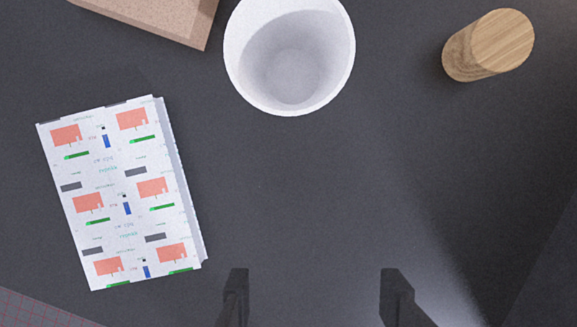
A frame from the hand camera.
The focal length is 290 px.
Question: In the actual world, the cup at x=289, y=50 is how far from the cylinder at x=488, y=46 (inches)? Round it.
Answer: 7

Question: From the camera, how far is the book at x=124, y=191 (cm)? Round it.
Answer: 29

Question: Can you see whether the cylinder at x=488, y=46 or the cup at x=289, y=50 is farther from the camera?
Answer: cup

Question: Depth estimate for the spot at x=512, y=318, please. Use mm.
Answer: 517

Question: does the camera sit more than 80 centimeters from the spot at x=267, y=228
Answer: no

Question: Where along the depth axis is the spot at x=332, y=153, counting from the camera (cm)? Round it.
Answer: 30

